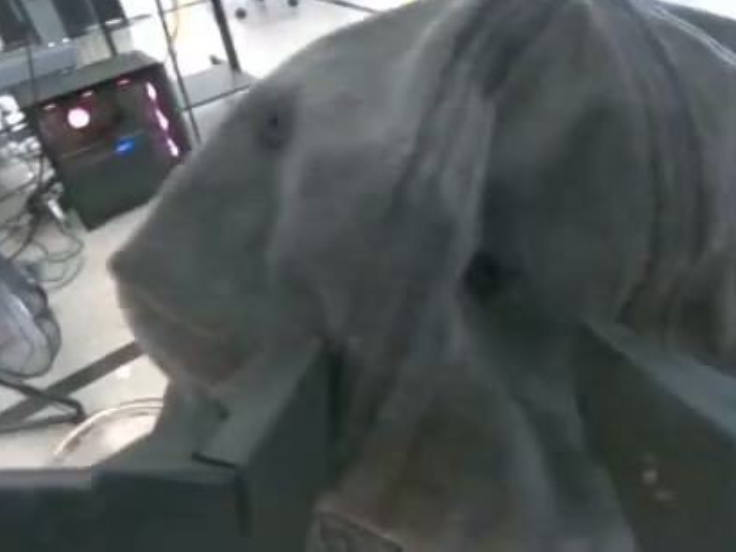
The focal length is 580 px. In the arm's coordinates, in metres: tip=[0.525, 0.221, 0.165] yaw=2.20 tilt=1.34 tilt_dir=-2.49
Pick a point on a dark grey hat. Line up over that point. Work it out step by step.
Dark grey hat: pixel (545, 155)
Where the gripper would land: (450, 337)
Offset right in the image ≈ 0.019 m
Offset up in the image ≈ 0.014 m
Image right, in the arm's axes = (cos(yaw), sin(yaw)) = (cos(2.20), sin(2.20)) = (-0.589, 0.808)
Image up, in the arm's axes = (-sin(yaw), cos(yaw)) = (-0.808, -0.589)
Move = offset right * image right + offset up * image up = 0.019 * (-0.589, 0.808) + 0.014 * (-0.808, -0.589) = (-0.023, 0.007) m
Goal = tip + move = (0.525, 0.221) + (-0.023, 0.007) = (0.502, 0.228) m
Length of the move = sqrt((-0.023)^2 + 0.007^2) = 0.024 m
Lined up before moving (within 0.02 m)? 0.024 >= 0.02, so no
